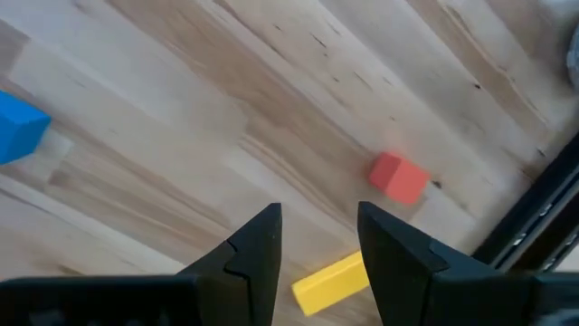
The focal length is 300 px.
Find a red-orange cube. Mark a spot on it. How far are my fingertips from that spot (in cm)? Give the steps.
Where the fingertips would meet: pixel (323, 214), depth ≈ 10.9 cm
Red-orange cube: pixel (399, 177), depth ≈ 22.3 cm
Forward = object depth − fingertip depth = 22.3 − 10.9 = 11.4 cm
Right of the fingertips ≈ 6.8 cm
Down from the fingertips ≈ -0.8 cm
Total distance = √(forward² + right² + down²) = √(11.4² + 6.8² + (-0.8)²) = 13.3 cm
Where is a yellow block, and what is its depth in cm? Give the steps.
Position in the image: (340, 280)
Opposite edges: (324, 268), (340, 299)
Size in pixels = √((340 − 324)² + (299 − 268)²) = 35 px
Real size ≈ 3.1 cm
Depth = focal length × real size ÷ size in pixels = 300 × 3.1 ÷ 35 = 26.6 cm
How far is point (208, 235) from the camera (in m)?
0.240
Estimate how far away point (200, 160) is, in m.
0.221
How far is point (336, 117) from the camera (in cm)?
23.6
